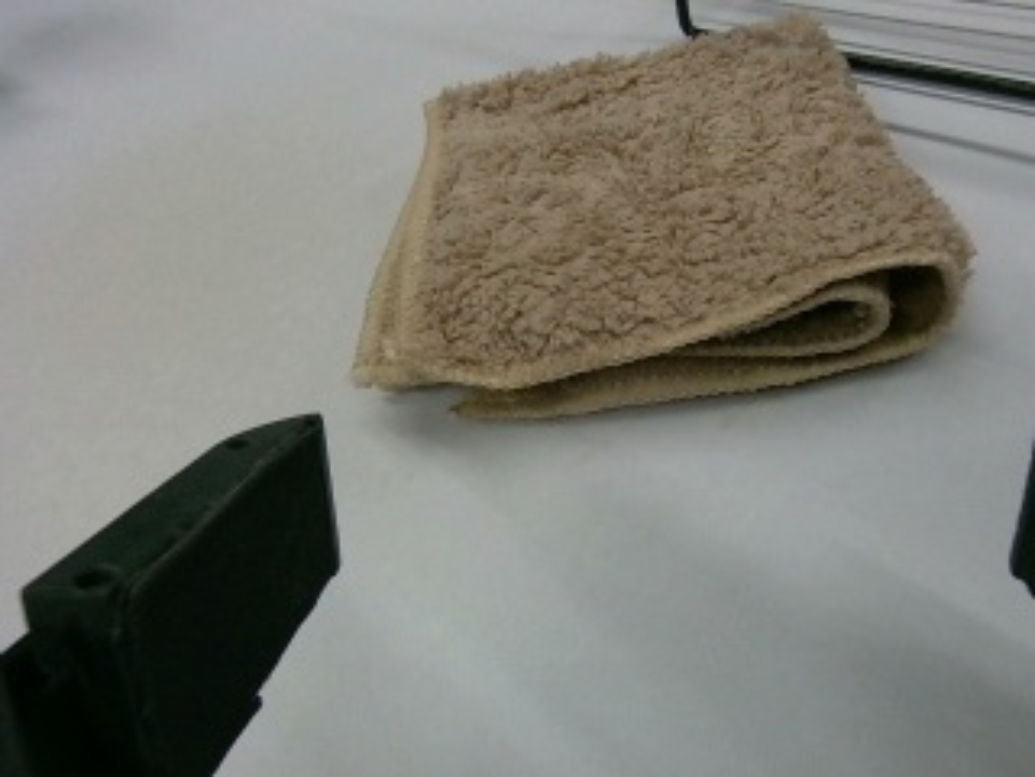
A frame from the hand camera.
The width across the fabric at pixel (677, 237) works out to 13.4 cm.
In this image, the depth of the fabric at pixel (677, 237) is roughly 16.5 cm.
